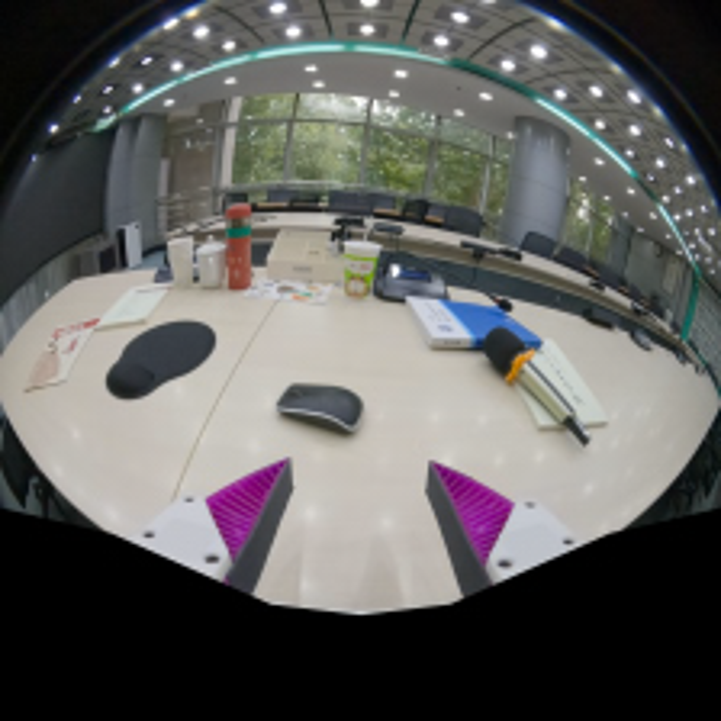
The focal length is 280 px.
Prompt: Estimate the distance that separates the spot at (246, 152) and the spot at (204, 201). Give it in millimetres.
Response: About 1231 mm, straight-line.

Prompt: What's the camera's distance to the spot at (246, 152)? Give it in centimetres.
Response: Close to 388.2 cm.

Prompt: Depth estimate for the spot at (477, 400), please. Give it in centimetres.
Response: It's roughly 41.5 cm from the lens.

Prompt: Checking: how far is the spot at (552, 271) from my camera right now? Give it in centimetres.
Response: About 176.9 cm from the camera.

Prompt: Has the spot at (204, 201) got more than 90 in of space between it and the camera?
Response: yes

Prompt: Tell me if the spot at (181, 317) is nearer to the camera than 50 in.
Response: yes

